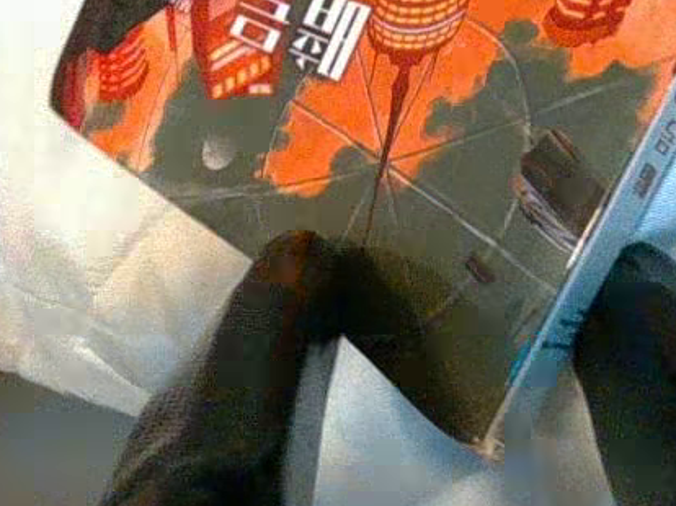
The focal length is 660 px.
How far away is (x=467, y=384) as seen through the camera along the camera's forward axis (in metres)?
0.091

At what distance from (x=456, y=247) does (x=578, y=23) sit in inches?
1.34

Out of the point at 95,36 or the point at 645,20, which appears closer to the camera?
the point at 645,20

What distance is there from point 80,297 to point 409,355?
0.099m

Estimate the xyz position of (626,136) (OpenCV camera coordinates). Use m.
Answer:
(0.036, -0.014, 0.078)

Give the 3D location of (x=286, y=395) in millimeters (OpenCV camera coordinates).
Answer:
(-5, 14, 68)

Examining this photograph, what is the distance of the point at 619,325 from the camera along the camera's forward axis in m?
0.079

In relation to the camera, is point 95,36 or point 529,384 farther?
point 95,36

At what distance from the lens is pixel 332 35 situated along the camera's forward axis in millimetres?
108

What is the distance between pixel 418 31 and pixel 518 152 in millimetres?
26

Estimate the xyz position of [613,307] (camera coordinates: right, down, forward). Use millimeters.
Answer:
(35, 7, 81)

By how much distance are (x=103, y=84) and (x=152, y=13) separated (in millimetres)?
18

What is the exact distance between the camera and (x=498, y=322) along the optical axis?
0.288 ft

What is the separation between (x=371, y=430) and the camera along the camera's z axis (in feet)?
0.359

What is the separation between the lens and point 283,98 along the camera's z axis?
11.4cm

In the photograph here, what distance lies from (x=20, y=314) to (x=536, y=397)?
150 mm

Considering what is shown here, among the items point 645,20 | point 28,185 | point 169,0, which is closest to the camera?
point 645,20

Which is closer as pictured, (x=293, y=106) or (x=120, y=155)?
(x=293, y=106)

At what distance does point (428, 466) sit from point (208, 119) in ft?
0.239

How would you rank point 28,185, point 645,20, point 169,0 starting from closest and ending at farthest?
point 645,20
point 169,0
point 28,185

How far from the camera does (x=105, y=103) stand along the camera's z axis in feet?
0.454

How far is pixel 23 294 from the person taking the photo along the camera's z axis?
0.186 m

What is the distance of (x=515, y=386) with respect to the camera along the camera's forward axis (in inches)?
3.47
